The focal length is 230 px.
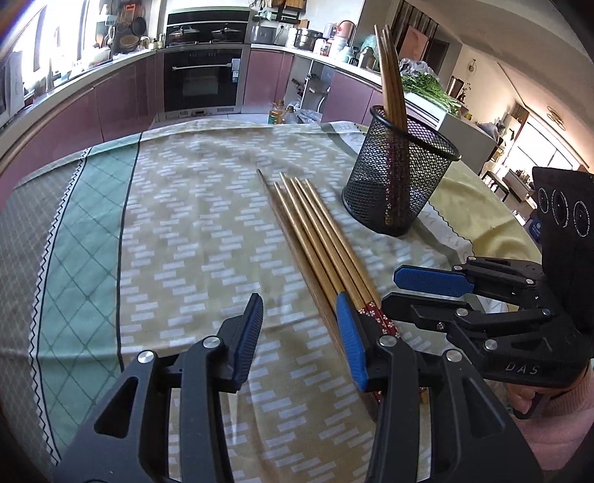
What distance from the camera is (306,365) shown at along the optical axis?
0.12 meters

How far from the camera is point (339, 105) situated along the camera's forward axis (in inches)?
45.41

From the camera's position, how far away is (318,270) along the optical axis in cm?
15.8

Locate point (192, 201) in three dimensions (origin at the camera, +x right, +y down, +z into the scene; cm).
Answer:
(-9.2, -3.3, 18.0)

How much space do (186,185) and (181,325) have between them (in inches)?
5.17

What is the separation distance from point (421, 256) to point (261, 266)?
145 mm

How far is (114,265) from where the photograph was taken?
0.12m

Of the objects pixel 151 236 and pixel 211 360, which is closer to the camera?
pixel 211 360

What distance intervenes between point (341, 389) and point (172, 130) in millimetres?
324

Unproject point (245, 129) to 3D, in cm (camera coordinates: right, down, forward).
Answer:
(-7.0, -14.7, 27.2)

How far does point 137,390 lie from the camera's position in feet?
0.15

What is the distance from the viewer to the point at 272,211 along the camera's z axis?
192mm

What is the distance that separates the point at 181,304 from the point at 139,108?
1.86 m

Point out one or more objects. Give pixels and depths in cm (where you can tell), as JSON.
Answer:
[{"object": "black mesh holder", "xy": [402, 174]}, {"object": "patterned cloth", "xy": [185, 223], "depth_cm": 16.4}, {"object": "oven", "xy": [202, 78], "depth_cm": 161.4}]

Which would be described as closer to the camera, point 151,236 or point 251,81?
point 151,236

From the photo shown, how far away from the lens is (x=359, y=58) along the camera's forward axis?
3.436ft

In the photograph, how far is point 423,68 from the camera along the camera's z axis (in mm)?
811

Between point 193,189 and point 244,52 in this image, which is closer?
point 193,189
